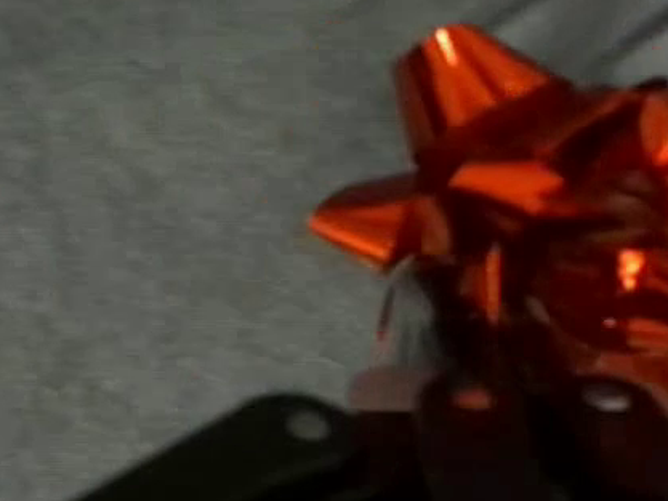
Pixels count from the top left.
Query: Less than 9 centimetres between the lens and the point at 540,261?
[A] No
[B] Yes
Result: [A]
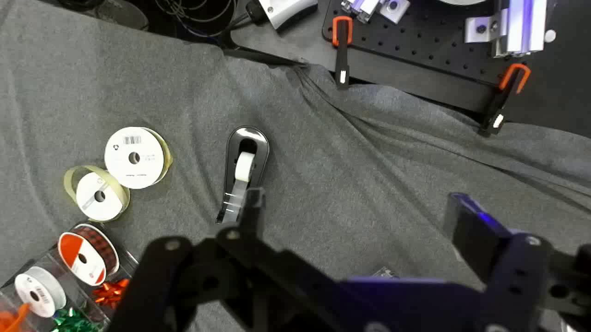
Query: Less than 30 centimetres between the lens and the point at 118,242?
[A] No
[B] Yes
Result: [A]
